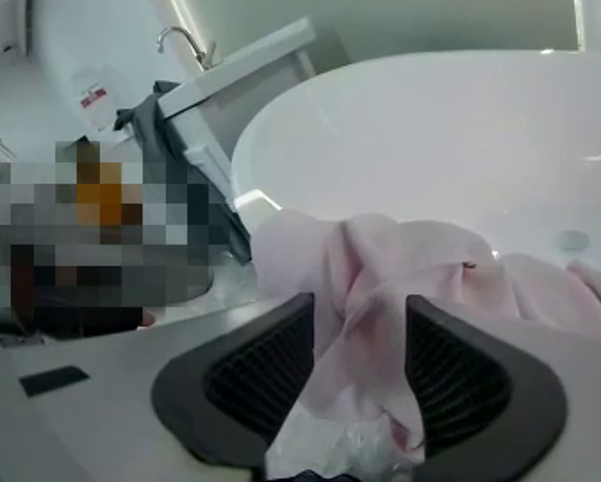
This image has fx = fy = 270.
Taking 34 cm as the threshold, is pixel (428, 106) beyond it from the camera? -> Yes
